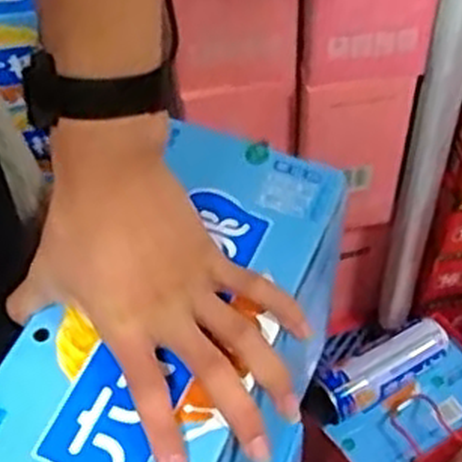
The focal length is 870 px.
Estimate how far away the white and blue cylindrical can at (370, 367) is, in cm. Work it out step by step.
Opposite edges: (306, 409), (449, 335)
True size ≈ 19.6 cm
Size in pixels = √((449 − 306)² + (409 − 335)²) = 161 px
Depth = focal length × true size ÷ size in pixels = 870 × 19.6 ÷ 161 = 105.9 cm
